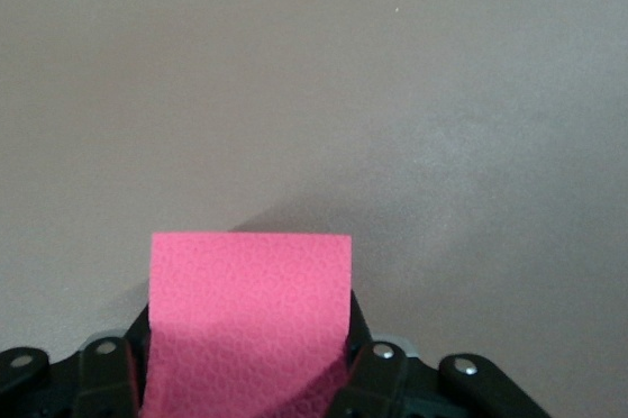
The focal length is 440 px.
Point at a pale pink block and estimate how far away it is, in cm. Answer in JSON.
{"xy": [251, 307], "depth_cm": 11.8}
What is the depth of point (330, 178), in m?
0.194
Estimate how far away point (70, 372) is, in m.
0.110
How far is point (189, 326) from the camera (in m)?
0.117
